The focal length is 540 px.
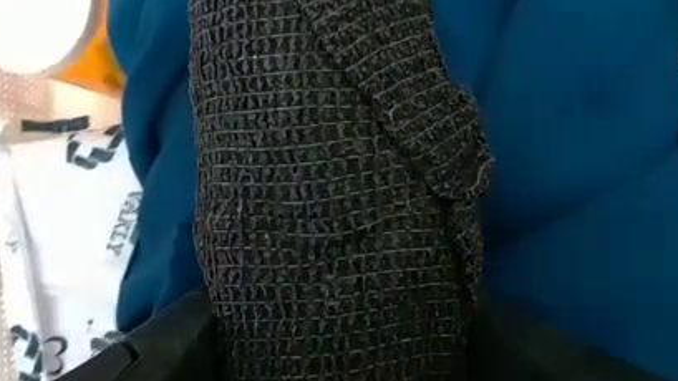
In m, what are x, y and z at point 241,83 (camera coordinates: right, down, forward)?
(-0.016, -0.017, 0.084)

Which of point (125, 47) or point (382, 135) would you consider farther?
point (125, 47)

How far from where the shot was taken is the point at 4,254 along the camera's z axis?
0.17 meters

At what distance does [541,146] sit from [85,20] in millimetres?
136

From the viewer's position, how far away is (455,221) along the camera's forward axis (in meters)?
0.09

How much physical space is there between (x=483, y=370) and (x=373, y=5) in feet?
0.19

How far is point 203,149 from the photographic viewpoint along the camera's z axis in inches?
3.44

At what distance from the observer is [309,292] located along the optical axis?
80 millimetres

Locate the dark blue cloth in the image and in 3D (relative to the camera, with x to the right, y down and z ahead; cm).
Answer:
(612,121), at (6.0, -1.5, 12.8)

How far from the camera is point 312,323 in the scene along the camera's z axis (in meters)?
0.08

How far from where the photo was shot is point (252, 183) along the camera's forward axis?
8.2 centimetres

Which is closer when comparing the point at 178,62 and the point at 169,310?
the point at 169,310

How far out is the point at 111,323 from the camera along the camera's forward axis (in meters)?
0.17

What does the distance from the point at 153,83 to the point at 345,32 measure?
51mm

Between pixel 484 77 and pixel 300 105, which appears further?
pixel 484 77

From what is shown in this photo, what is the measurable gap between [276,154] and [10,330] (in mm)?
149

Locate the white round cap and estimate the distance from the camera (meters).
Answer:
[33, 5], 0.164 meters

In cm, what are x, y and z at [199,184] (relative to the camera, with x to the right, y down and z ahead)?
(-2.3, -0.1, 8.7)

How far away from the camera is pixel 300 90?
0.270 feet
